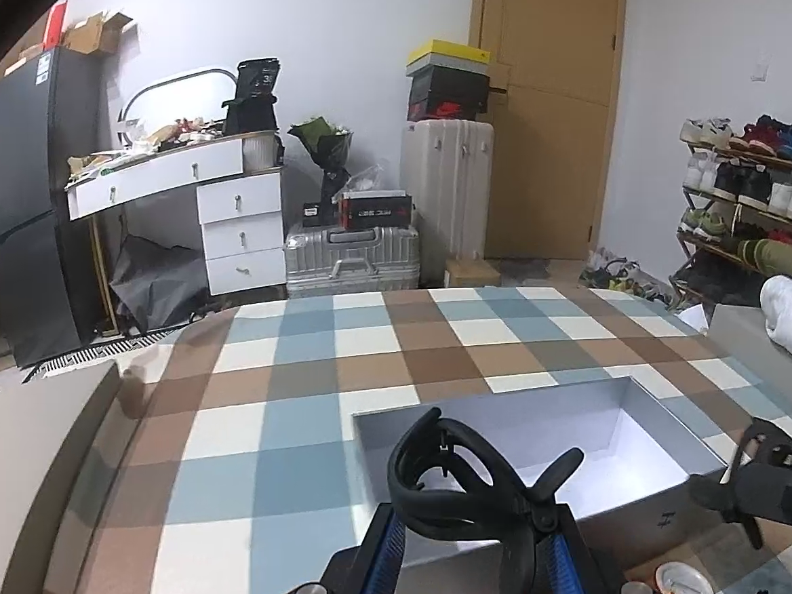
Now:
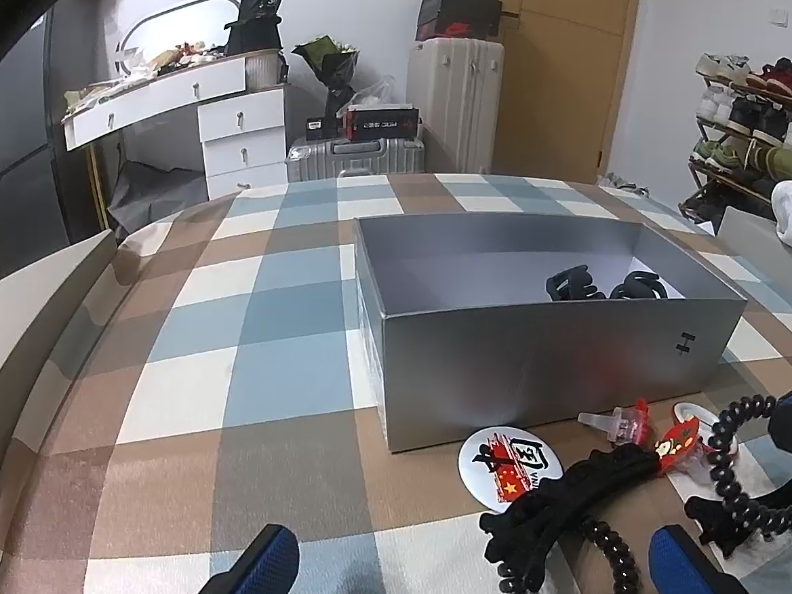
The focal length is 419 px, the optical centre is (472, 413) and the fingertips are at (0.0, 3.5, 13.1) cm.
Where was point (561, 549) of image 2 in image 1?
out of view
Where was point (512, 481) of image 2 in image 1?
out of view
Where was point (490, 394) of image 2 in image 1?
[488, 586]
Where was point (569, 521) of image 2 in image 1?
out of view
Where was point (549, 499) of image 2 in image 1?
out of view
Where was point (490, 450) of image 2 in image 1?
out of view
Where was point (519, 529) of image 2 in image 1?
out of view
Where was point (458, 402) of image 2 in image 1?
out of view
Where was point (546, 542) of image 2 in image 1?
out of view
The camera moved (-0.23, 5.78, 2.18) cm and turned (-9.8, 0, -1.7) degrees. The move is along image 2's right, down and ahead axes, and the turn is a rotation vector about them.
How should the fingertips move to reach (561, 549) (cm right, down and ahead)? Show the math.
Match in image 1: out of view, so can't triangulate
Depth by eye ≈ 14.4 cm
Right of the camera ≈ 3.2 cm
Down from the camera ≈ 4.9 cm
Offset = (right, down, depth) − fingertips = (3.2, 4.9, 14.4) − (0.0, 3.5, 13.1) = (3.2, 1.4, 1.3) cm
Is that point where the fingertips would close? maybe
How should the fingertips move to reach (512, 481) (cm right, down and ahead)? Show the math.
Match in image 1: out of view, so can't triangulate
Depth by eye ≈ 15.5 cm
Right of the camera = (x − centre x) × depth ÷ focal length = (512 − 472) × 15.5 ÷ 419 = 1.5 cm
Down from the camera = (y − centre y) × depth ÷ focal length = (481 − 413) × 15.5 ÷ 419 = 2.5 cm
Offset = (right, down, depth) − fingertips = (1.5, 2.5, 15.5) − (0.0, 3.5, 13.1) = (1.5, -1.0, 2.4) cm
Is that point where the fingertips would close? no
